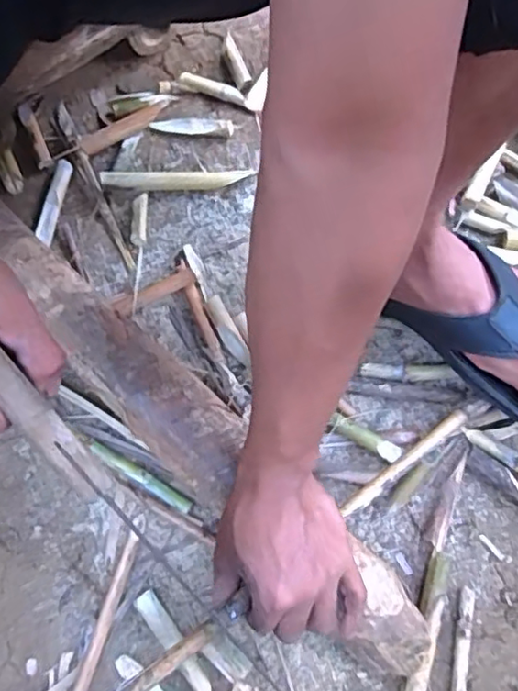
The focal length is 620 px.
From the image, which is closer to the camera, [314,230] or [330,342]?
[314,230]

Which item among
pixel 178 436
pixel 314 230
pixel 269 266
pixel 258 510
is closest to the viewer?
pixel 314 230

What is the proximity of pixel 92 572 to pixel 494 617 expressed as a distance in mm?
332

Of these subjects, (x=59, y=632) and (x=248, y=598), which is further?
(x=59, y=632)

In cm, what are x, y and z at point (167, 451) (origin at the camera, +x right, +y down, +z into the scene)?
(-7.1, 8.2, 47.8)

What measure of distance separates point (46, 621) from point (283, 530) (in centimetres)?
23.2

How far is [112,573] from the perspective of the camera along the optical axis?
1.671ft

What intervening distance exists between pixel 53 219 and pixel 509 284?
409mm

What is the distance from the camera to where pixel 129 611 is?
499mm

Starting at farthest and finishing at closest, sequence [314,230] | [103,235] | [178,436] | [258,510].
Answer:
[103,235] > [178,436] > [258,510] > [314,230]

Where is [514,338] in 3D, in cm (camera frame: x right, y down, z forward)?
(18.9, -0.5, 45.1)

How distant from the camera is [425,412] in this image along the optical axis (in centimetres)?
53.1

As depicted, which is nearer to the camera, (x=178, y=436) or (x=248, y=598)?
(x=248, y=598)

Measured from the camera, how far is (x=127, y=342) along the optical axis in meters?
0.485

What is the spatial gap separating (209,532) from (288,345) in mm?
241

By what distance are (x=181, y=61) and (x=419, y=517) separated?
0.494 metres

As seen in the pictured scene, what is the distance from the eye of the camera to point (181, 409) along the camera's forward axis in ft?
1.557

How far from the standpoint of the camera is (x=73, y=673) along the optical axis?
0.487m

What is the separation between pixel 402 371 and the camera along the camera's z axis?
529 mm

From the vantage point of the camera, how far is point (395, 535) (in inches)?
20.03

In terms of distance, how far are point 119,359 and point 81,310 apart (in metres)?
0.052

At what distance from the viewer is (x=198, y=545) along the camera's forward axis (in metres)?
0.512

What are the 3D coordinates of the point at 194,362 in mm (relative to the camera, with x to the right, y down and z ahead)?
(-56, 15, 542)
